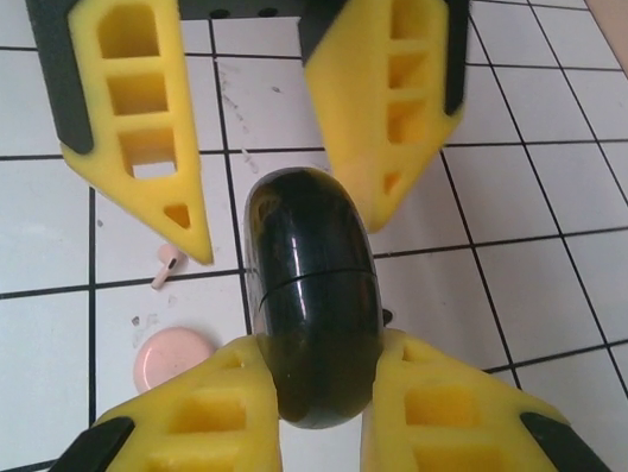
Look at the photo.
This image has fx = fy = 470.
the black case near <311, 294> grasp width = 2 centimetres.
depth to the black case near <311, 294> = 7 centimetres.
longest extent of the black case near <311, 294> = 5 centimetres.
